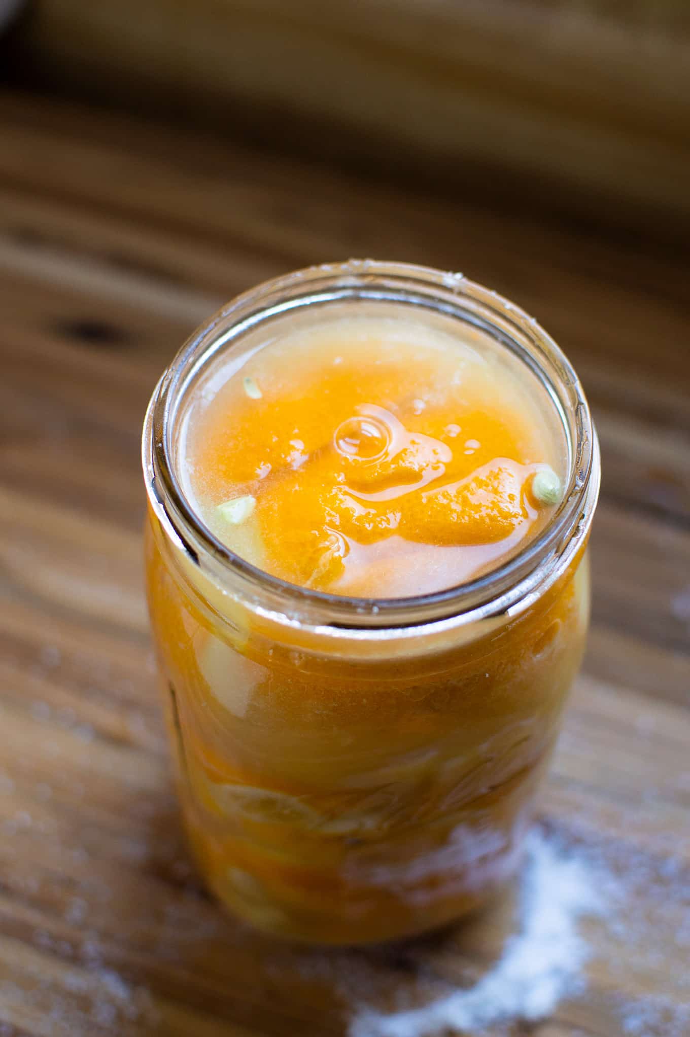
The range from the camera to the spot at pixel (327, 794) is 32.5 centimetres.
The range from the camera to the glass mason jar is 30.3 centimetres.
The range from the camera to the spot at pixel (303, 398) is 33.0 centimetres.
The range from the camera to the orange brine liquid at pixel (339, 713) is 30.8 centimetres.
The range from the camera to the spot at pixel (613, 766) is 41.1 centimetres.
